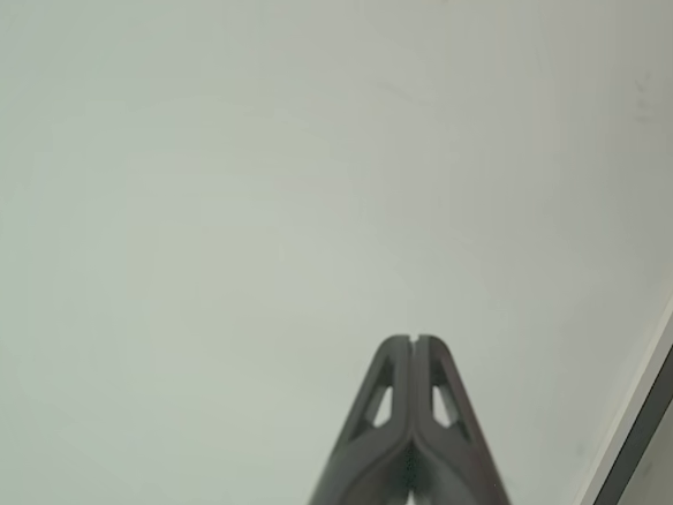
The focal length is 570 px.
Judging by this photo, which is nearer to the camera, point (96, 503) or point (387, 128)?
point (387, 128)

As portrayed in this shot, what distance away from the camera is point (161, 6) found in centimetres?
59.1

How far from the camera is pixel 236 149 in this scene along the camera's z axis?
0.64 meters

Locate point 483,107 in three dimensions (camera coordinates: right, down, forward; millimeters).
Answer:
(156, -155, 605)

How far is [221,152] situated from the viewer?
64.4cm

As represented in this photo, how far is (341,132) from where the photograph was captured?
626 mm

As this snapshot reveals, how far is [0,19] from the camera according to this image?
605 millimetres

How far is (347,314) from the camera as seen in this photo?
2.332ft

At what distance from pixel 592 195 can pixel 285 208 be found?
0.36m

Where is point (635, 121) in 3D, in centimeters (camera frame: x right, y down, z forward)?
(32.8, -14.7, 59.8)

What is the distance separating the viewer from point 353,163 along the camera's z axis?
638 millimetres

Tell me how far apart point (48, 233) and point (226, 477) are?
0.41 meters

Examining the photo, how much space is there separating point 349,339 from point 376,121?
0.28 metres

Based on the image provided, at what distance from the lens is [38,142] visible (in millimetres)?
650

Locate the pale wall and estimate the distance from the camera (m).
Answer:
(87, 147), 0.650 m

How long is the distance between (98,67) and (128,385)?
0.39 meters

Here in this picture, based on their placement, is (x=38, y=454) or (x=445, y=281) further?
(x=38, y=454)

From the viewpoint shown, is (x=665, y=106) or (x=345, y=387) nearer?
(x=665, y=106)
